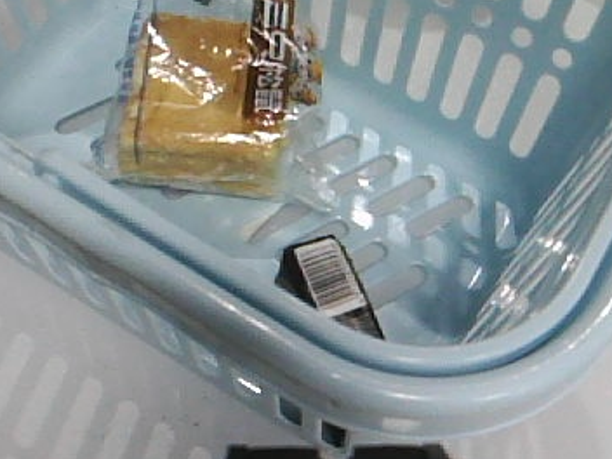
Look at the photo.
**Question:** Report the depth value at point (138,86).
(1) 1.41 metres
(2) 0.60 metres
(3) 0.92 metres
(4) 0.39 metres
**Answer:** (4) 0.39 metres

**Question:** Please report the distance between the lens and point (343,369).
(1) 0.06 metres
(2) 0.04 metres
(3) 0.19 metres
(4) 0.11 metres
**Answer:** (3) 0.19 metres

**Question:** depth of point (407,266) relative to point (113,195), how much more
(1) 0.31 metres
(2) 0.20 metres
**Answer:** (2) 0.20 metres

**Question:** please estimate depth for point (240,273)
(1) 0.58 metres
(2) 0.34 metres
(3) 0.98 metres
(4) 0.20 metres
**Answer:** (4) 0.20 metres

